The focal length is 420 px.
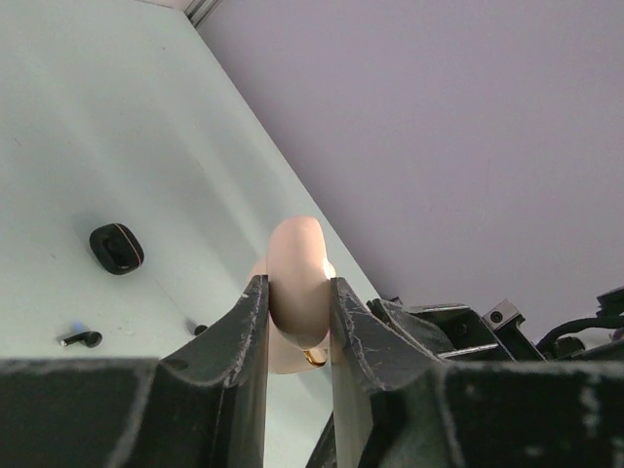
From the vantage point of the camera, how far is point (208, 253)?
54.0 cm

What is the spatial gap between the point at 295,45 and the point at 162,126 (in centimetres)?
34.1

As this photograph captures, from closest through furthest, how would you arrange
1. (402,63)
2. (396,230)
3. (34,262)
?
1. (34,262)
2. (402,63)
3. (396,230)

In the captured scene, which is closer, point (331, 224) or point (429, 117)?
point (429, 117)

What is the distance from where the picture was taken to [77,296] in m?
0.38

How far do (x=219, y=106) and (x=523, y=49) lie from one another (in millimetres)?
512

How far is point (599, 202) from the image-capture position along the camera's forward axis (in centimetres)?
69.6

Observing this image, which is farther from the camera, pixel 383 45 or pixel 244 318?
pixel 383 45

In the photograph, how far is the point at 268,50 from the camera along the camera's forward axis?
819mm

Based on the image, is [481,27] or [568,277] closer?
[481,27]

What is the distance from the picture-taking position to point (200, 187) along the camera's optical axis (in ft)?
1.95

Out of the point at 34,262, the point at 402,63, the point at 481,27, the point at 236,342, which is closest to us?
the point at 236,342

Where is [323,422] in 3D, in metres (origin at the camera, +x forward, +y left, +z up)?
(0.547, -0.014, -0.247)

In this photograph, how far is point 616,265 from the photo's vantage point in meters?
0.72

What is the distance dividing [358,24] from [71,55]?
469 mm

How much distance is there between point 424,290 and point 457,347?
2.201 feet

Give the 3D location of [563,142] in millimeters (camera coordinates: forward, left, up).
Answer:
(689, -413, 150)

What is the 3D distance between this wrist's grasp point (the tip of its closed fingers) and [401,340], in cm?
6.2

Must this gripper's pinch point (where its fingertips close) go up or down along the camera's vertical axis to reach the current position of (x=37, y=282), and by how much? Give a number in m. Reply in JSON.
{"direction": "down", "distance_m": 0.023}

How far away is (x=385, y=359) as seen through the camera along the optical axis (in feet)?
0.26

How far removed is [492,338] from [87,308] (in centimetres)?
34.7

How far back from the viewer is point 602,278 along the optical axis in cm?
73.0

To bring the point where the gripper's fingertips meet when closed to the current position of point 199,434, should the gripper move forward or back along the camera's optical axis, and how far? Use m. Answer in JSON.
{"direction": "back", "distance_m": 0.097}

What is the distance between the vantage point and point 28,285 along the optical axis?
1.166 feet

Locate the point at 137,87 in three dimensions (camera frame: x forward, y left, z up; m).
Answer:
(0.598, 0.250, 0.211)

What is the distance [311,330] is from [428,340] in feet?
0.24

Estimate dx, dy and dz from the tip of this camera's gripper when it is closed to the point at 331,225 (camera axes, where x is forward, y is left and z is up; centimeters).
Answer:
(73.6, -4.4, 3.7)
